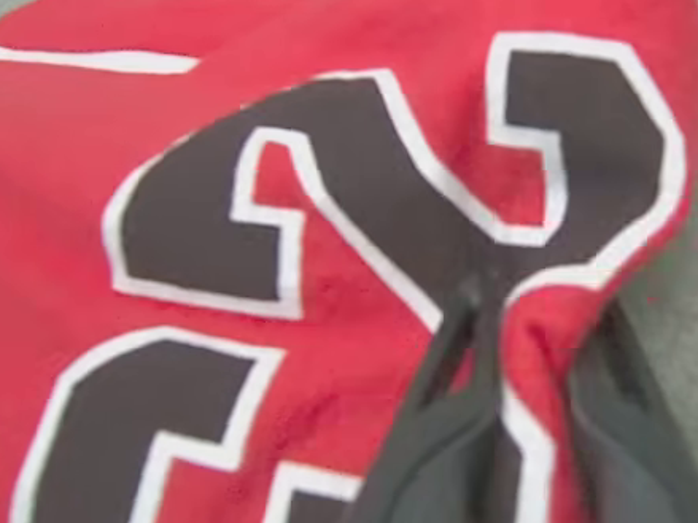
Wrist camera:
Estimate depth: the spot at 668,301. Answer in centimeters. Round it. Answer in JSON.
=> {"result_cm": 10}
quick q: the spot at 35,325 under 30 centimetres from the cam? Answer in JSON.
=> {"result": true}
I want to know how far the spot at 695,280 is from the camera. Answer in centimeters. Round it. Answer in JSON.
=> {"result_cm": 10}
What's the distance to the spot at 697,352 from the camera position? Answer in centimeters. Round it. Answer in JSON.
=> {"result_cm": 9}
